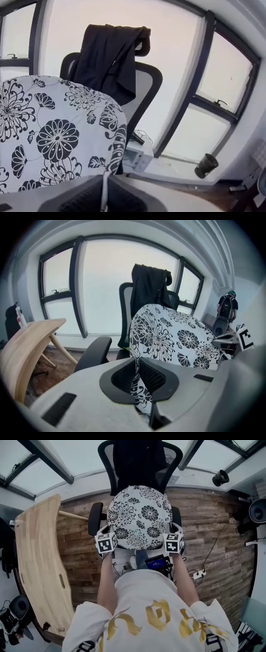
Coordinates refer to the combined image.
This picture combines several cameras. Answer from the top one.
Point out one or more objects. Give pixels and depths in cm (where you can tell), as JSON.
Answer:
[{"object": "dark jacket", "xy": [107, 56], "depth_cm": 46.1}, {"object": "cushion", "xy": [40, 132]}]

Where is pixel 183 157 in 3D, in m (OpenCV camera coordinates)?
(0.710, 0.657, 1.305)

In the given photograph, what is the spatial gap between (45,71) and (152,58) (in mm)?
1121

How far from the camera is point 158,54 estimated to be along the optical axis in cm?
94.7

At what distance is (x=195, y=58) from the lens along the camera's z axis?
93.6cm

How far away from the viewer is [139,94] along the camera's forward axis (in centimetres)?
46.2

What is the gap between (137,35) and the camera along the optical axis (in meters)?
0.463

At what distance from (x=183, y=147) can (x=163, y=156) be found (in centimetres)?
27.9

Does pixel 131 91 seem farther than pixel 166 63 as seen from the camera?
No

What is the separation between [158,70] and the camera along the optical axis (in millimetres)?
466

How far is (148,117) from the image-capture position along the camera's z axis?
1.108m

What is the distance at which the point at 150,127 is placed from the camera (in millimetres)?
1143

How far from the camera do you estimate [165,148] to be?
4.094 ft

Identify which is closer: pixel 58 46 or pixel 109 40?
pixel 109 40

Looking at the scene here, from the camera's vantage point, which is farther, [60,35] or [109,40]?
[60,35]

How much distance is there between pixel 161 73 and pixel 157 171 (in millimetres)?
995

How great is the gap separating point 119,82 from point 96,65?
0.151 meters

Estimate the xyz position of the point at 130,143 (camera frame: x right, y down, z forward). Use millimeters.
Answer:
(-13, 333, 905)
